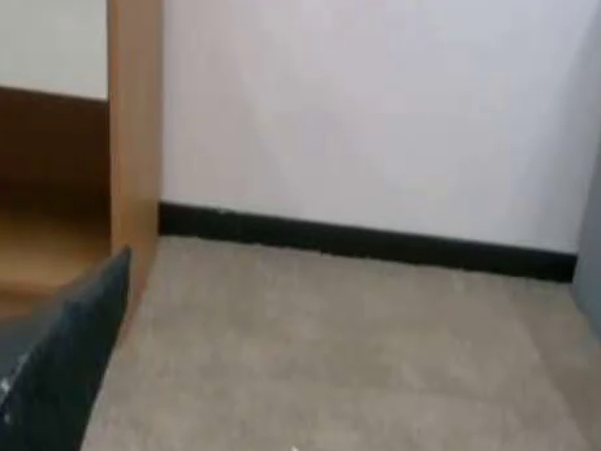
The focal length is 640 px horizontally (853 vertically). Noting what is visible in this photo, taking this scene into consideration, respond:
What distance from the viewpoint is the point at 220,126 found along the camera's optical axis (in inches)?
46.45

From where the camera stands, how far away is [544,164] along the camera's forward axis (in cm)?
120.2

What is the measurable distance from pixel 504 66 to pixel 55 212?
2.644ft

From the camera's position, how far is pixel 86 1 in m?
0.797

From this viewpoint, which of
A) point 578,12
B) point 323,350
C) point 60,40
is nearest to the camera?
point 60,40

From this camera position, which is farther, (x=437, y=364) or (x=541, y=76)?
(x=541, y=76)

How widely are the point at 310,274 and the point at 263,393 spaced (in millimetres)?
304

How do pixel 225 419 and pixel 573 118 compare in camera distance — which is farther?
pixel 573 118

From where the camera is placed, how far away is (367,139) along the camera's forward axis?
1.188 m

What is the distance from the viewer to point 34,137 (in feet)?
3.751

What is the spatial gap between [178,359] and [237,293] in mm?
185

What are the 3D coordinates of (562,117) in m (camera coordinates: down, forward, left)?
(-0.150, 1.180, -0.491)

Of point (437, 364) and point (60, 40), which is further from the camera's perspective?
point (437, 364)

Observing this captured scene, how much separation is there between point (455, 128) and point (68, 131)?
0.697 metres

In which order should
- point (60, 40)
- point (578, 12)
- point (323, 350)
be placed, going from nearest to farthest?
point (60, 40)
point (323, 350)
point (578, 12)

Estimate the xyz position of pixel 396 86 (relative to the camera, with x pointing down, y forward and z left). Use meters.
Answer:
(-0.187, 1.162, -0.176)

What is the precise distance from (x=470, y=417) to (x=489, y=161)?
0.445 meters

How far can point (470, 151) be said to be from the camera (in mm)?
1195

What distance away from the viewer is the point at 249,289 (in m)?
1.093

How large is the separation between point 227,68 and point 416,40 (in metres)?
0.339

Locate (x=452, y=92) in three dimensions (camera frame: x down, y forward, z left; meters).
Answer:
(-0.180, 1.167, -0.279)

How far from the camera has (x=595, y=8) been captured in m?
1.127

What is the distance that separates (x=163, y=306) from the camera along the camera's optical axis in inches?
40.14
